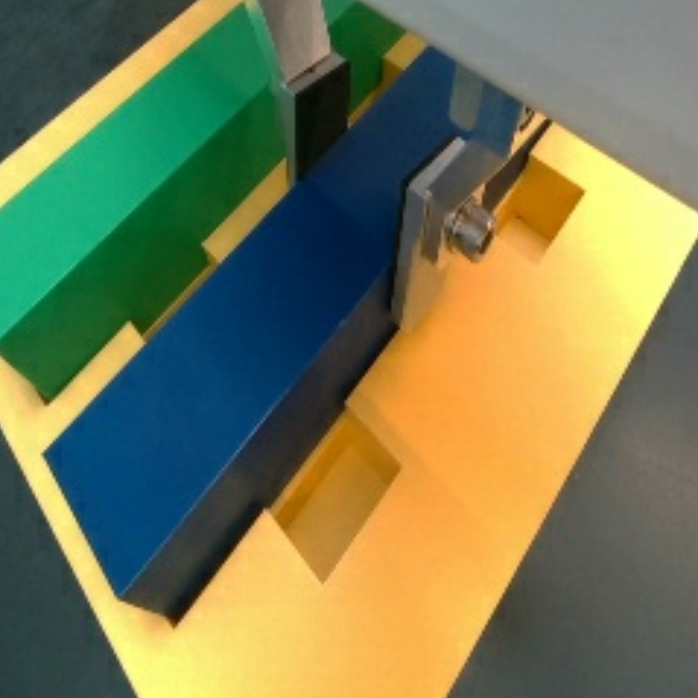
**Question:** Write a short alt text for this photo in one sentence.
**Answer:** A gripper reaches over a blue bar lying beside a green bar in a yellow holder with cut-out notches.

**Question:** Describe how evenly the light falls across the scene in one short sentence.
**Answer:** The light is uneven, with bright areas near the edges and darker shading on the sides of the objects.

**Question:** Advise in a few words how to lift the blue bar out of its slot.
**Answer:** Grip its long sides and lift straight up.

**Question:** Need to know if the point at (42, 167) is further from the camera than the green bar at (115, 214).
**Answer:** Yes.

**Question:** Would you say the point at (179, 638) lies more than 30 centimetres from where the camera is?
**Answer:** No.

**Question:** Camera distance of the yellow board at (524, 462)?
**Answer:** Depth: 13.0 centimetres.

